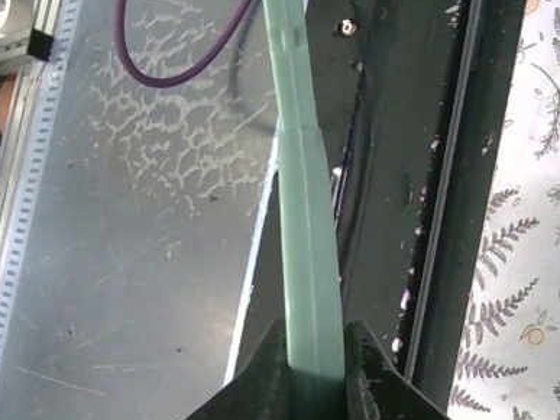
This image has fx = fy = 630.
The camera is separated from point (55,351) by 58.0 cm.
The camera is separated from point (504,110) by 32.8 cm.
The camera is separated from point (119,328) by 51.7 cm.
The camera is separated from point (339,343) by 10.8 cm.
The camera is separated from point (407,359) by 33.3 cm.
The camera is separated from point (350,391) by 10.1 cm.
